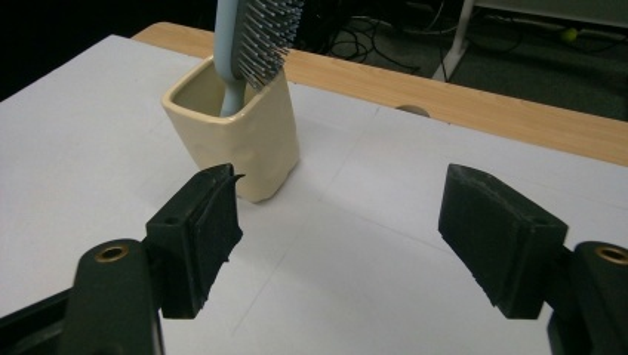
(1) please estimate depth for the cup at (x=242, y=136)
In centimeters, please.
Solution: 23.8
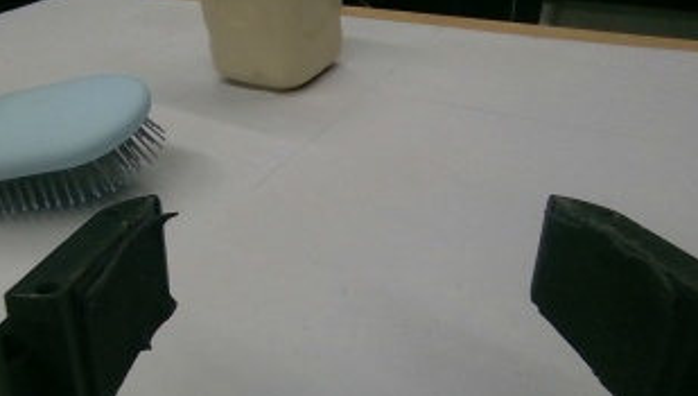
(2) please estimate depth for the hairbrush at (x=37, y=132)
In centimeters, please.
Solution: 21.7
